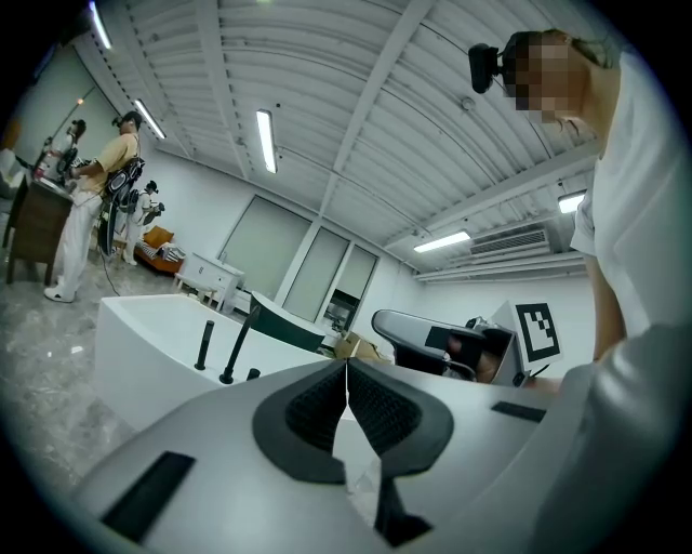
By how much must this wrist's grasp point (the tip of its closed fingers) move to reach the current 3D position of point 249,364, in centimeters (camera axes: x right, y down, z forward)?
(-49.8, 38.7, 59.6)

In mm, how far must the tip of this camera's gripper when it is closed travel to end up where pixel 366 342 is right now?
2702

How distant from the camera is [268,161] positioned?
2148mm

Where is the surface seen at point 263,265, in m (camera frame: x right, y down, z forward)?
(-1.845, -0.269, 3.436)

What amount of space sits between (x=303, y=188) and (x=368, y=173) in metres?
1.636

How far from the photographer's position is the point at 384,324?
0.155m

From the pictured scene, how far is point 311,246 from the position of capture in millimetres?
3711

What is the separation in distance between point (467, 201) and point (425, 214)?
79.9 centimetres

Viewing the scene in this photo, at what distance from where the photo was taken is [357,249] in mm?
4046

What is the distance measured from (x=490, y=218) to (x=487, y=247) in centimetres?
54.1

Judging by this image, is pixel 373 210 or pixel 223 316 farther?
pixel 373 210

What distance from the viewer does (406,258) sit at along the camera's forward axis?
399.3 centimetres

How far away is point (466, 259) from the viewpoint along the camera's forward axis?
292.2 centimetres

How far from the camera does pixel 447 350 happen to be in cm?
12.6

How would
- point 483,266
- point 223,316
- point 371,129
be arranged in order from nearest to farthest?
point 223,316 < point 371,129 < point 483,266

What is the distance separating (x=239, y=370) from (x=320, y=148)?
274.0 centimetres

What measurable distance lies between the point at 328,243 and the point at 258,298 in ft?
7.104

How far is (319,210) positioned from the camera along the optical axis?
3552 millimetres

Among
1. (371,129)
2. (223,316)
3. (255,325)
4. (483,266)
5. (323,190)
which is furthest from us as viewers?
(323,190)

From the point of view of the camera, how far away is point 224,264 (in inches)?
116.87

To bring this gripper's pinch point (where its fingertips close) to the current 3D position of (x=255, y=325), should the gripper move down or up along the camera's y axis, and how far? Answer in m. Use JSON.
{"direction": "down", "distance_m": 0.561}

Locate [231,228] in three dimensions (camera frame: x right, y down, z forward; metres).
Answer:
(-2.582, -1.110, 3.203)

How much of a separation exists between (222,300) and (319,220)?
271.5 cm

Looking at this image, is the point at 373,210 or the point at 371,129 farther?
the point at 373,210

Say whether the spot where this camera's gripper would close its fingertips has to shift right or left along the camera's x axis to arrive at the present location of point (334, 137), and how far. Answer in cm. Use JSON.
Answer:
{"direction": "left", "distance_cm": 15.5}

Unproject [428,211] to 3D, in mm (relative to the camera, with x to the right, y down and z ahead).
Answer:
(1362, -1087, 2413)

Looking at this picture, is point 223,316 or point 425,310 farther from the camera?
point 425,310
